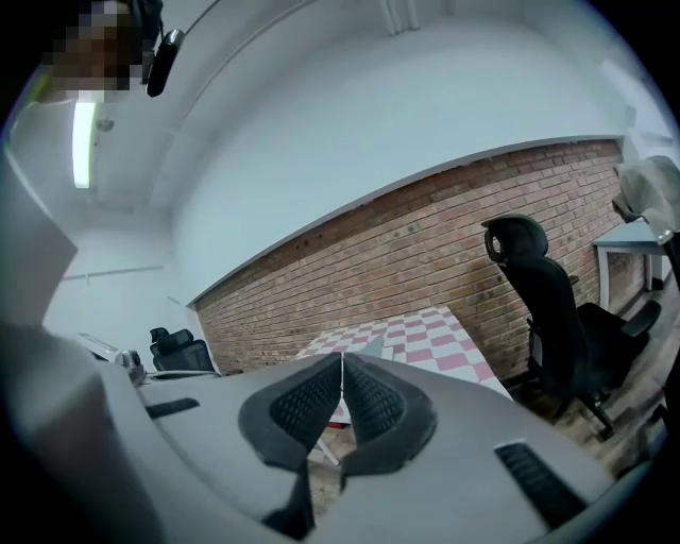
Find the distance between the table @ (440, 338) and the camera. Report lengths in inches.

20 in

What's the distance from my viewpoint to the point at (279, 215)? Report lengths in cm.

97 cm

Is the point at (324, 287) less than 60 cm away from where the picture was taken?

No

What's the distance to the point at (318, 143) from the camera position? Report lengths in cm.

82 cm

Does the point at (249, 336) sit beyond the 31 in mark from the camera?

Yes

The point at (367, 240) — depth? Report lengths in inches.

36 in

